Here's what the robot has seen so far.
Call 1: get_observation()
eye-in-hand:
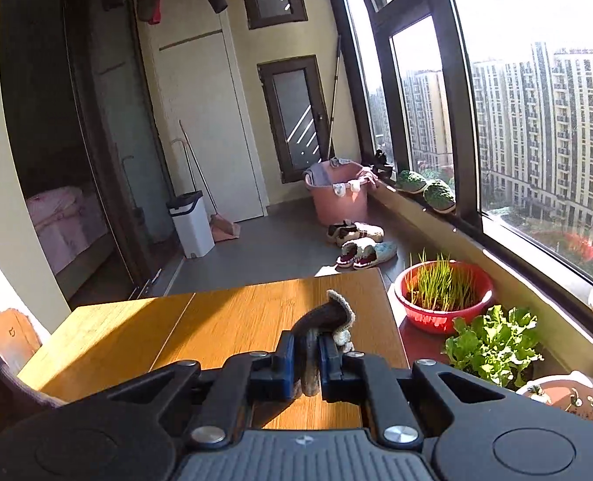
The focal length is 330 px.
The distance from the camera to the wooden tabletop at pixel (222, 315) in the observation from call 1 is 0.41 meters.
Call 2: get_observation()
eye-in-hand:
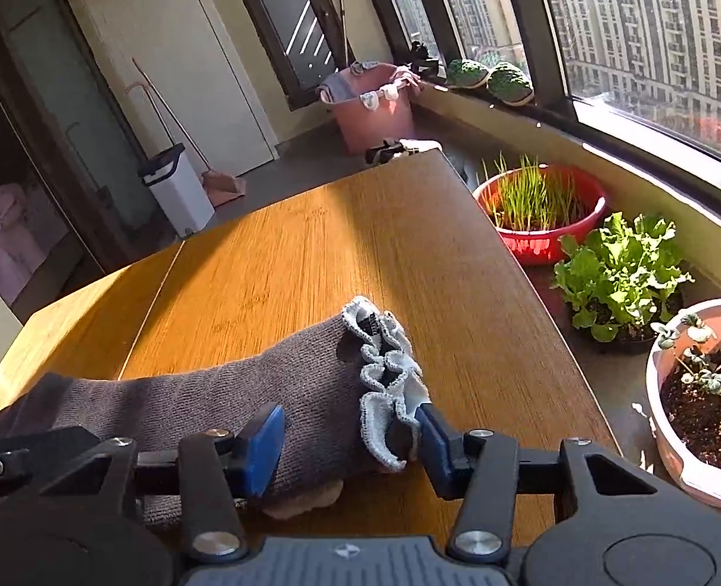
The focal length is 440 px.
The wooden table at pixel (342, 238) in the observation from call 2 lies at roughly 0.33 meters from the camera.
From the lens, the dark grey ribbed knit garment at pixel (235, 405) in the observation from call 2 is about 0.20 meters away.
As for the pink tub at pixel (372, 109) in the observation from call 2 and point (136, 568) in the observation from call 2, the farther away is the pink tub at pixel (372, 109) in the observation from call 2.
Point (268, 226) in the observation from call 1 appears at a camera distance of 2.40 meters.
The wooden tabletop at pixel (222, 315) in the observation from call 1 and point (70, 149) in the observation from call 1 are 1.86 meters apart.
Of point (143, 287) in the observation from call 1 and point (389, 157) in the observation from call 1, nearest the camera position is point (143, 287) in the observation from call 1.
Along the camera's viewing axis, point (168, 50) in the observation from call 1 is 2.16 meters out.
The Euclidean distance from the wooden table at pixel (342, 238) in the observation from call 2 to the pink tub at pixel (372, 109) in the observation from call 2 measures 1.66 meters.
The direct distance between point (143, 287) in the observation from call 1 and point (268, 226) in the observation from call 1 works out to 1.01 meters.
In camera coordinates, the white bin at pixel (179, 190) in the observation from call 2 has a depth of 1.89 meters.
